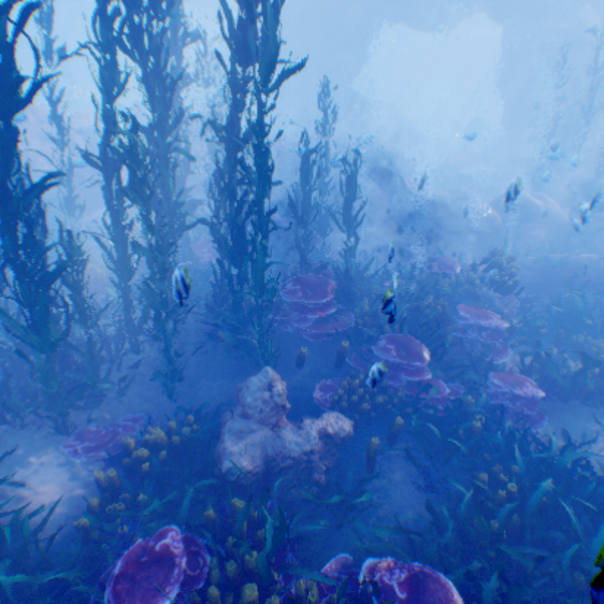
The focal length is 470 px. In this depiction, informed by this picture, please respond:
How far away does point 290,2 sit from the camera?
107 ft

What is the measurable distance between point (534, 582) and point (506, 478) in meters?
1.99

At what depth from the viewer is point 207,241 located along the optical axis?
653 inches

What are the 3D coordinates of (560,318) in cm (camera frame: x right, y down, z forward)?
(699, 41, 1267)

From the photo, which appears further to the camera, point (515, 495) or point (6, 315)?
point (515, 495)

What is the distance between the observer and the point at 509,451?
26.1 feet

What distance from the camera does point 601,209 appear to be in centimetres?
1717

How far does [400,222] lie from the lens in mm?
19346

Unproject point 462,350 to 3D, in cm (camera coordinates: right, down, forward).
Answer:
(363, 107, 1067)

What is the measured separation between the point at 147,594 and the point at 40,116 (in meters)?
23.1

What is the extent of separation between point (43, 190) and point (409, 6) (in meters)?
32.9

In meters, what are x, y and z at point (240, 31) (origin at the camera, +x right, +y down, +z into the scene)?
(-0.95, -4.20, 7.12)

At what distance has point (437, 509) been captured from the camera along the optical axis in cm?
738

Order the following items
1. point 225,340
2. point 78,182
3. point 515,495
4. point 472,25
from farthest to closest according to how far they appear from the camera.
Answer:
point 472,25
point 78,182
point 225,340
point 515,495

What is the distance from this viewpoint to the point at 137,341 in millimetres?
9961

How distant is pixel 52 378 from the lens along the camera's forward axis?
742 cm

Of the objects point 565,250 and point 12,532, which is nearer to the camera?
point 12,532

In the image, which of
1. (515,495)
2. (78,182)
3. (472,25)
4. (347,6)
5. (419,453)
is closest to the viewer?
(515,495)

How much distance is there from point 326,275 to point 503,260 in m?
4.98

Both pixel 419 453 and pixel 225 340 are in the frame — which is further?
pixel 225 340

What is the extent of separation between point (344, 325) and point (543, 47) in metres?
29.6

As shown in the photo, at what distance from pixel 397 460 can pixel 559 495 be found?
8.13 ft

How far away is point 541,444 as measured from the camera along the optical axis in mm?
7836
